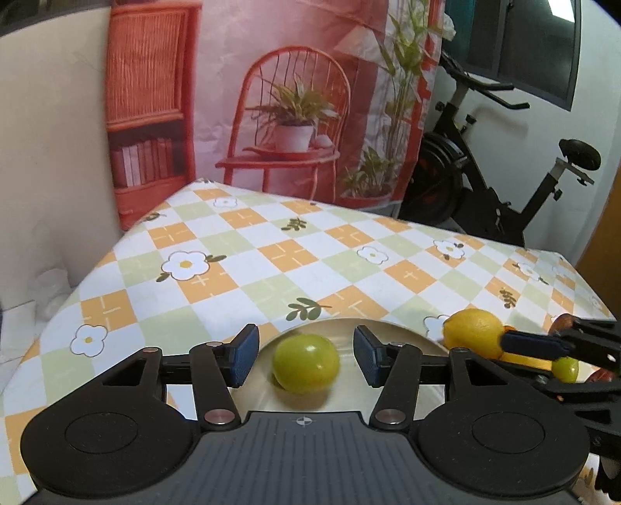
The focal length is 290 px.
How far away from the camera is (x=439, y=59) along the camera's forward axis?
0.976 metres

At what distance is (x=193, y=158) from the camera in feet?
2.221

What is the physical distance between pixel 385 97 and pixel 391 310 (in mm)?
974

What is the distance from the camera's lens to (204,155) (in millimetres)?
694

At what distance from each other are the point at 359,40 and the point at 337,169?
0.488 meters

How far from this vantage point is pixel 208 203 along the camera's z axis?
451 millimetres

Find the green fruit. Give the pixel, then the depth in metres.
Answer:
(306,363), 0.187 metres

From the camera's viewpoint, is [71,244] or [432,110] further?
[432,110]

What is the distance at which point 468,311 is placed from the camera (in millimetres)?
242

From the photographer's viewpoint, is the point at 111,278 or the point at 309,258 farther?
the point at 309,258

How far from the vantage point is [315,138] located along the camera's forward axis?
0.887m

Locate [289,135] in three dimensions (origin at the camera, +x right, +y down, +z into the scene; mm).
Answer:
(-45, -384, 824)

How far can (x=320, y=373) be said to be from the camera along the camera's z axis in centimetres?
18.7

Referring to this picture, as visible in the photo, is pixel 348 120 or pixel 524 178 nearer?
pixel 348 120

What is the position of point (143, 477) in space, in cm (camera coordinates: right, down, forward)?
(-3.0, 4.0, 3.7)

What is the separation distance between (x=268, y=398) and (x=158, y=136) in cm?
64.3

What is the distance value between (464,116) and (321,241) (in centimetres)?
123.2

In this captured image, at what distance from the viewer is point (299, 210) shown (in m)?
0.475
